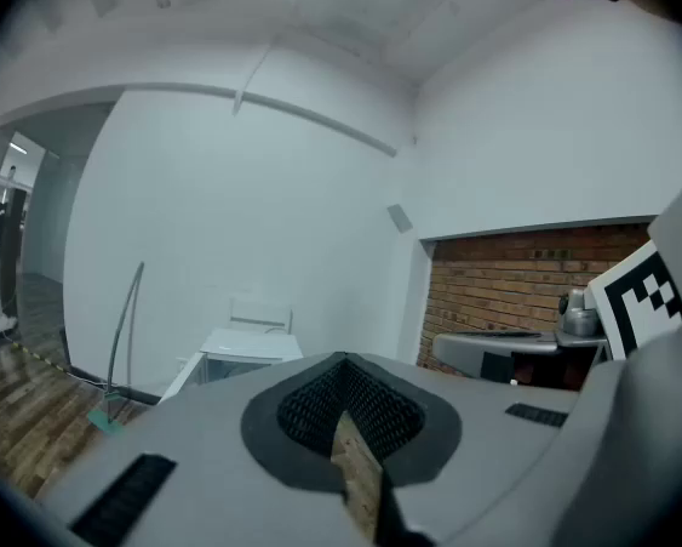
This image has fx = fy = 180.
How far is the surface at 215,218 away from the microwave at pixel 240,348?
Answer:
Just about 0.730 metres.
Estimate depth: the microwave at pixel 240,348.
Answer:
The depth is 0.746 metres.
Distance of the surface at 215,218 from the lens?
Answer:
About 0.913 metres.
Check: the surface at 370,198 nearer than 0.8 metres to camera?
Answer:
no
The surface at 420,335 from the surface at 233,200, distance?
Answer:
About 1.597 metres.
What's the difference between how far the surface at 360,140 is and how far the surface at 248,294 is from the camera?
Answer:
About 0.205 metres.
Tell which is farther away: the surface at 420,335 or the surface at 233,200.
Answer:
The surface at 420,335 is further.
